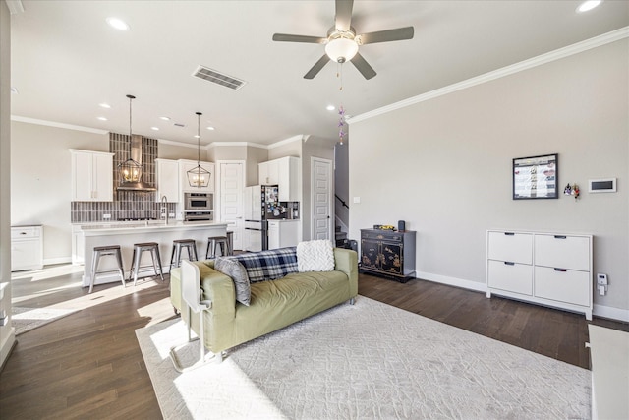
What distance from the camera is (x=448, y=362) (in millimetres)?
2066

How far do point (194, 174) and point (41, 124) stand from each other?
9.96 ft

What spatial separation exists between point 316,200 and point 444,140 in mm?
3581

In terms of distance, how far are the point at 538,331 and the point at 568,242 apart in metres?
1.10

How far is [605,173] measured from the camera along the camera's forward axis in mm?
2811

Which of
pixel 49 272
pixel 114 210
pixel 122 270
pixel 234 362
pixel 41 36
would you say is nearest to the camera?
pixel 234 362

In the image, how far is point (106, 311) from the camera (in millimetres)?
3051

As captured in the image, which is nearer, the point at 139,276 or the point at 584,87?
the point at 584,87

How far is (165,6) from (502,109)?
410 cm

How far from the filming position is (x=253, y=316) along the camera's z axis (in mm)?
2221

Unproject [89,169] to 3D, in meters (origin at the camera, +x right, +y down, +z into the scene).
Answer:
(-5.05, -0.91, 5.76)

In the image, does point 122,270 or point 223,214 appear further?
point 223,214

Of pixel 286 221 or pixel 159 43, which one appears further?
pixel 286 221

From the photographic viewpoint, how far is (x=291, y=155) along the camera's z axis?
685cm

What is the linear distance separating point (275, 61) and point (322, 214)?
4384 mm

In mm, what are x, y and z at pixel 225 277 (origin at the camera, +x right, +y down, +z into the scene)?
(-728, 555, 2098)

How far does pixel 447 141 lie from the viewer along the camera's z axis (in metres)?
4.01

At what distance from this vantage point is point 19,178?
517cm

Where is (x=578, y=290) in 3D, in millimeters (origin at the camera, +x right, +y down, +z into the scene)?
(2909, 888, 2826)

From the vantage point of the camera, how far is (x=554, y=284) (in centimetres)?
296

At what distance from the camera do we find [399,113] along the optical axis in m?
4.59

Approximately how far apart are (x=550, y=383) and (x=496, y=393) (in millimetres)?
454

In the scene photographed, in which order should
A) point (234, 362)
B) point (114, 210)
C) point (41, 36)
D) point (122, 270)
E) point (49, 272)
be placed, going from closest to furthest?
point (234, 362) < point (41, 36) < point (122, 270) < point (49, 272) < point (114, 210)
